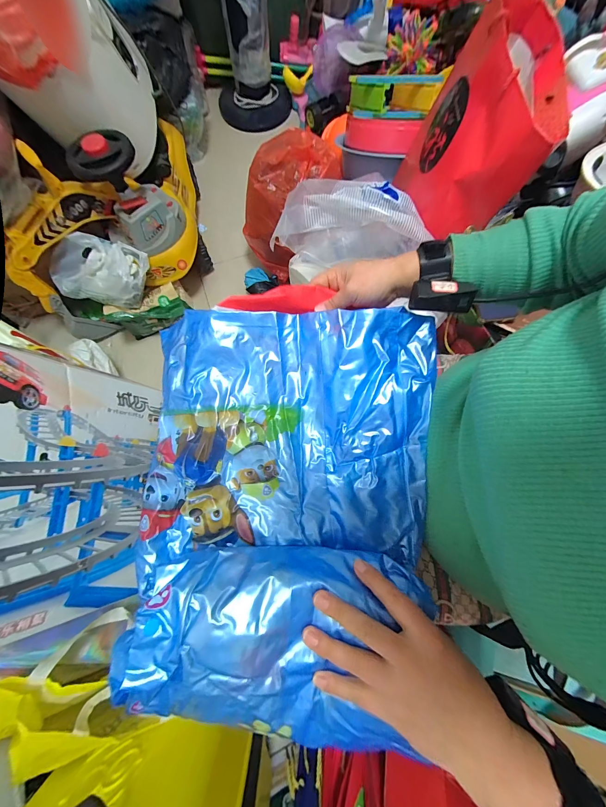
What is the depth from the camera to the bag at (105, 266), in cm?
74.8
